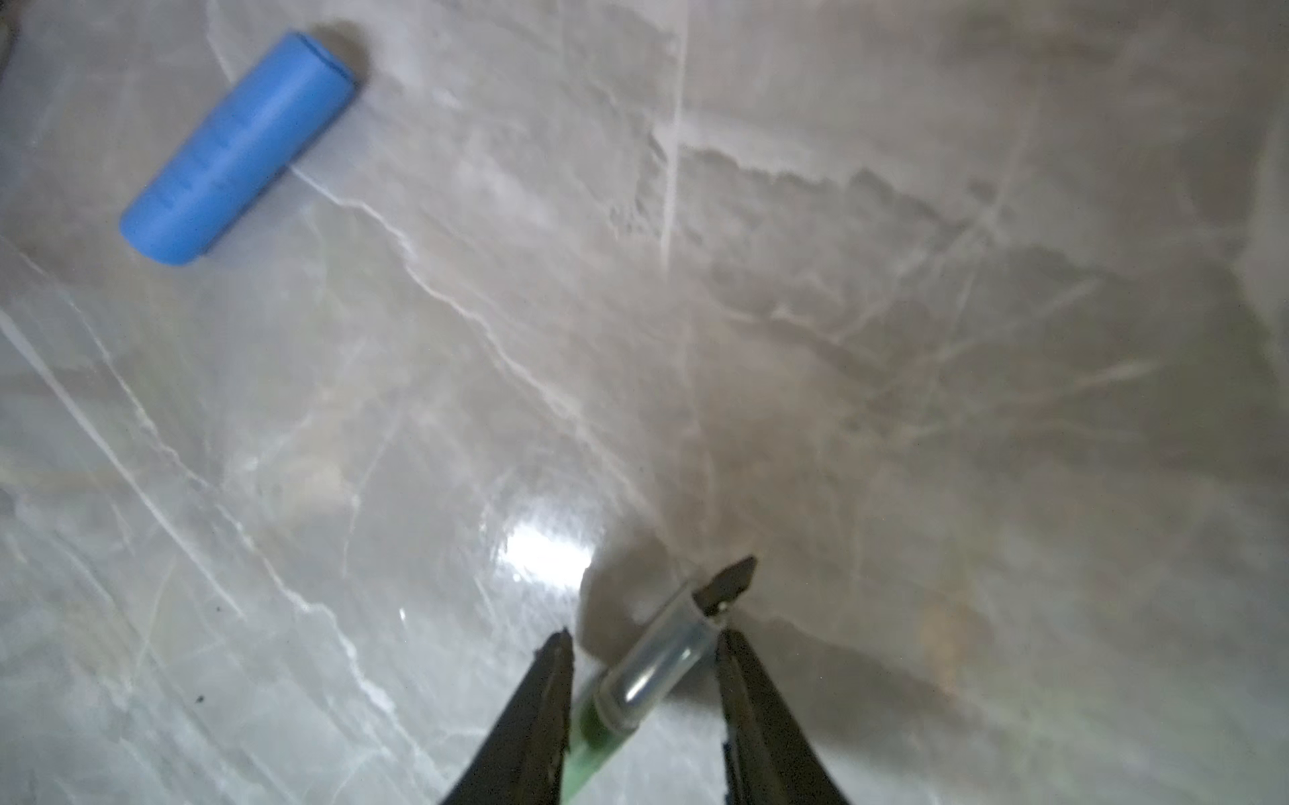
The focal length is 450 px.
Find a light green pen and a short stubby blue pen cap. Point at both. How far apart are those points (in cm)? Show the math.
Light green pen: at (682, 632), depth ≈ 9.4 cm
Short stubby blue pen cap: at (293, 93), depth ≈ 8.6 cm
Offset in the image plane ≈ 12.5 cm
Depth offset = 9.4 - 8.6 = 0.8 cm
Total distance = sqrt(offset in the image plane^2 + depth offset^2) = sqrt(12.5^2 + 0.8^2) = 12.5 cm
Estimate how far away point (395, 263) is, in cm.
9.8
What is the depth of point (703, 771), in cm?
10.2
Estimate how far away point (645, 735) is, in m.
0.103
